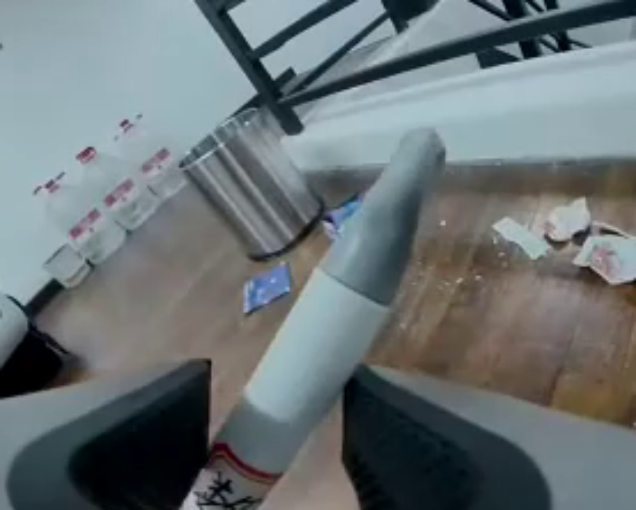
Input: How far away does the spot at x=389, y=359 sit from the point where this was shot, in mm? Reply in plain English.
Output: Measured from the camera, the spot at x=389, y=359 is 481 millimetres away.
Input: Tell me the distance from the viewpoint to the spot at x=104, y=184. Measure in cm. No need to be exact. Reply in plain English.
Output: The depth of the spot at x=104, y=184 is 167 centimetres.
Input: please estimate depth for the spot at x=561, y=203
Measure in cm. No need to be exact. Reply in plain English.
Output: The camera is separated from the spot at x=561, y=203 by 48 centimetres.
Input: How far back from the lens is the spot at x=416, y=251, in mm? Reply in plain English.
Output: The camera sees the spot at x=416, y=251 at a depth of 595 millimetres.
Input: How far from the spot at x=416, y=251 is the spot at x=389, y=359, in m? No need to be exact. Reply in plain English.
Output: In the real scene, the spot at x=389, y=359 and the spot at x=416, y=251 are separated by 0.20 metres, point to point.
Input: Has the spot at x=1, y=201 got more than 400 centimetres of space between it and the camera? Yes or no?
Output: No.
